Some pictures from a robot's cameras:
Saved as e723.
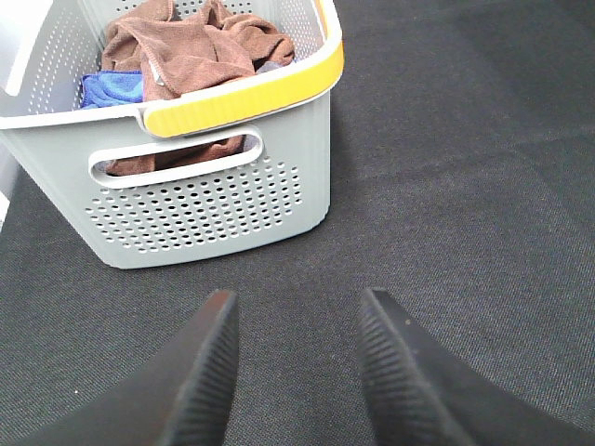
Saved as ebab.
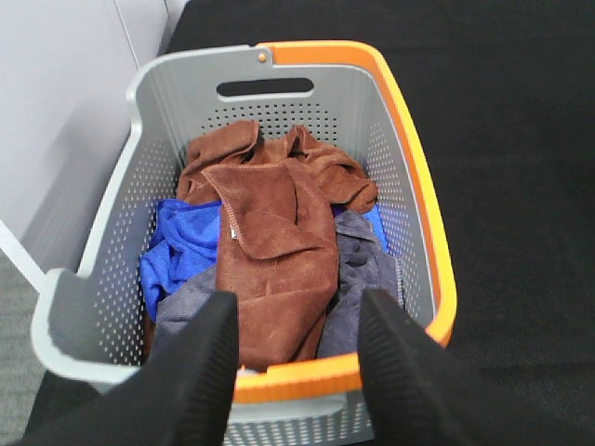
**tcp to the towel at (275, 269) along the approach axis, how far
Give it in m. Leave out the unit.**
0.272

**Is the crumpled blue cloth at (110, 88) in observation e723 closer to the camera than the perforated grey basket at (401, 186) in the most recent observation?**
No.

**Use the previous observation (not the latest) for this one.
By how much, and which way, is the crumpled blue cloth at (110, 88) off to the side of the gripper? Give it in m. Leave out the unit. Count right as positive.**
-0.191

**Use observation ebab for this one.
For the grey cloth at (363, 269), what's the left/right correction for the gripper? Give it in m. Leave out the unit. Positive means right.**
0.069

